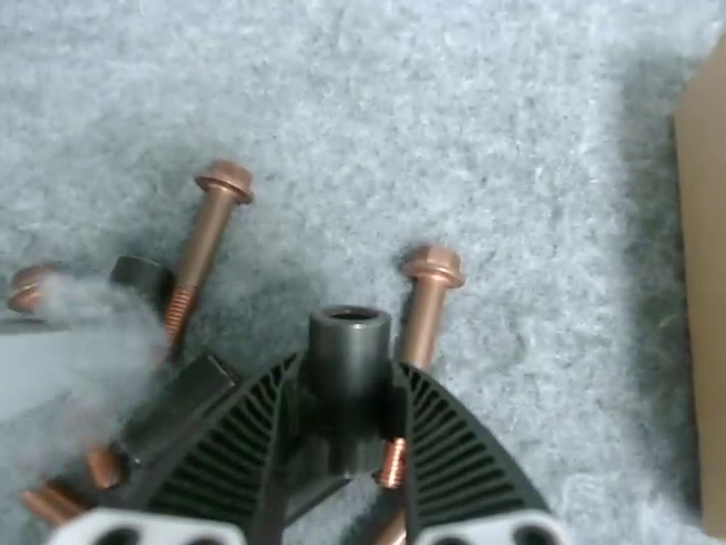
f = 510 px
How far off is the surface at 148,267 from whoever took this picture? 160 millimeters
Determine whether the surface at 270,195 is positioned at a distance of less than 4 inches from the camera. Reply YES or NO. NO
